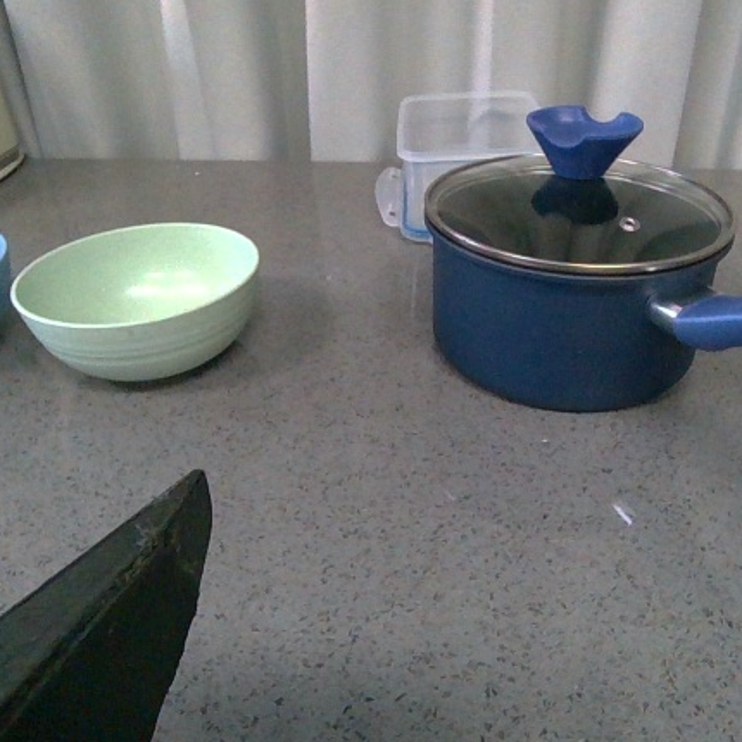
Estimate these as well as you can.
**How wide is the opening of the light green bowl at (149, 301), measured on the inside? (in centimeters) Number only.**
12.5

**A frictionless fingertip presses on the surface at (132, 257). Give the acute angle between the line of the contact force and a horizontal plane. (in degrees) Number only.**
24

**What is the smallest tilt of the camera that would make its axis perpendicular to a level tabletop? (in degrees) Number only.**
56

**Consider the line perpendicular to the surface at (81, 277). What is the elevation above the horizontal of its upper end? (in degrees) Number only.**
31

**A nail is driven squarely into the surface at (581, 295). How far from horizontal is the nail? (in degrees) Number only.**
8

